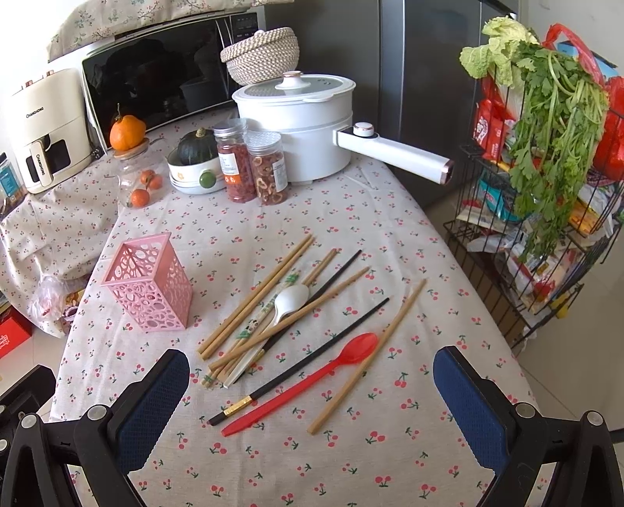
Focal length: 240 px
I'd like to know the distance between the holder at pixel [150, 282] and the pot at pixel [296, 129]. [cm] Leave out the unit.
34.1

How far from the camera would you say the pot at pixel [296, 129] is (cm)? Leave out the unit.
44.8

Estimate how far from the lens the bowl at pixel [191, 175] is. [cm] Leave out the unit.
49.5

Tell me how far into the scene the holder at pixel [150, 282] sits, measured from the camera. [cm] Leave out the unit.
26.2

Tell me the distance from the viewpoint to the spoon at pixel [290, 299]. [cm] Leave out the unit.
33.6

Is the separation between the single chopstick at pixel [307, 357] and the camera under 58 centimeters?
Yes.

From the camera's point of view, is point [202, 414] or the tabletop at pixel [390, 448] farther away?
point [202, 414]

